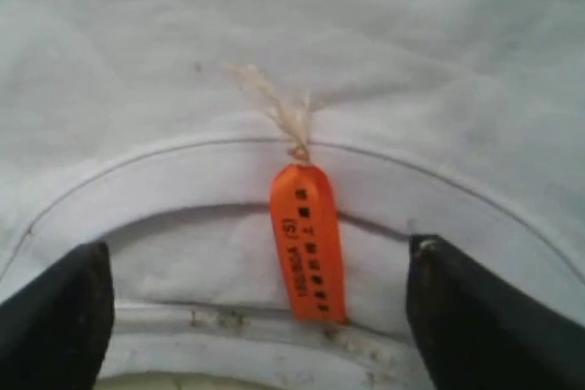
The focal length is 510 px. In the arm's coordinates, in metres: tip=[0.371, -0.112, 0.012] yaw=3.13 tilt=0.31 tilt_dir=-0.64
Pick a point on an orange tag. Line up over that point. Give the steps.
Orange tag: at (305, 222)
Spot straight below the gripper: (274, 248)
Error right in the image ~ 0.008 m
Error up in the image ~ 0.008 m
Image right, in the arm's axes = (cos(yaw), sin(yaw)) = (cos(3.13), sin(3.13)) = (-1.000, 0.012)
Image up, in the arm's axes = (-sin(yaw), cos(yaw)) = (-0.012, -1.000)
Move = error right * image right + error up * image up = 0.008 * (-1.000, 0.012) + 0.008 * (-0.012, -1.000) = (-0.008, -0.008) m
New position = tip + move = (0.371, -0.112) + (-0.008, -0.008) = (0.363, -0.120) m
Distance to move = sqrt((-0.008)**2 + (-0.008)**2) = 0.011 m
Lined up before moving (within 0.02 m)? 0.011 < 0.02, so yes
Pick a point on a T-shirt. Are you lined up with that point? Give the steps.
T-shirt: at (86, 119)
Spot straight below the gripper: (274, 248)
Error right in the image ~ -0.063 m
Error up in the image ~ 0.030 m
Image right, in the arm's axes = (cos(yaw), sin(yaw)) = (cos(3.13), sin(3.13)) = (-1.000, 0.012)
Image up, in the arm's axes = (-sin(yaw), cos(yaw)) = (-0.012, -1.000)
Move = error right * image right + error up * image up = -0.063 * (-1.000, 0.012) + 0.030 * (-0.012, -1.000) = (0.063, -0.031) m
New position = tip + move = (0.371, -0.112) + (0.063, -0.031) = (0.434, -0.143) m
Distance to move = sqrt(0.063**2 + (-0.031)**2) = 0.070 m
Lined up (within 0.02 m)? 0.070 >= 0.02, so no
